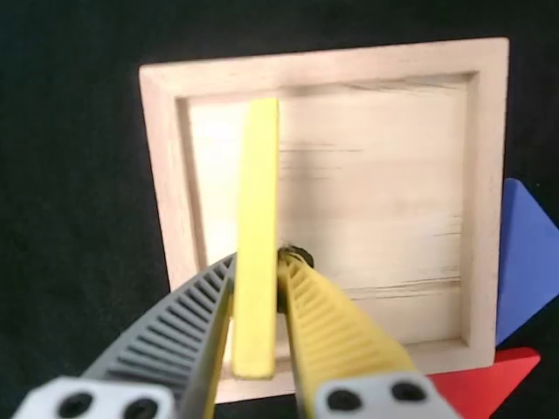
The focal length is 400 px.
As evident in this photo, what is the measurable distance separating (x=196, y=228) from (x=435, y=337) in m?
0.100

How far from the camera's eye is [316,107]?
135mm

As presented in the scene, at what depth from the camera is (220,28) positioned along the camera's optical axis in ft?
0.440

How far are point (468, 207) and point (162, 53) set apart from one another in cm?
12.0

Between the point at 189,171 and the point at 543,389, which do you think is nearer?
the point at 189,171

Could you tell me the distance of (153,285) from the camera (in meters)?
0.148

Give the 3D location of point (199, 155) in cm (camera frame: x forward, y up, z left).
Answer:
(13.6, 1.7, 2.4)

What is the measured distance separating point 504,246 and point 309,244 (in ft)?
0.247

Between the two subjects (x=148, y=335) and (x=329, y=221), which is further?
(x=329, y=221)

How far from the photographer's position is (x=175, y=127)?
0.133 meters

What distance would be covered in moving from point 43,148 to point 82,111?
0.019m

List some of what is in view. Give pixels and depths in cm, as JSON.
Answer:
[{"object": "tray", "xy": [487, 175], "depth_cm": 13.8}, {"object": "blue triangle", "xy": [524, 262], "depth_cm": 15.2}, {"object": "red triangle", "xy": [489, 377], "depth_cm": 16.2}]

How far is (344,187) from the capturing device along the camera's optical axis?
142mm

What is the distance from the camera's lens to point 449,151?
14.0 cm

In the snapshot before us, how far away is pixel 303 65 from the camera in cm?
13.0

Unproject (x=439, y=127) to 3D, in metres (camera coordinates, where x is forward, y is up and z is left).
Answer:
(0.139, 0.027, -0.059)

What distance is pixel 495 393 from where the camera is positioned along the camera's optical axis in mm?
165

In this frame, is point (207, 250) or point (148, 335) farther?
point (207, 250)
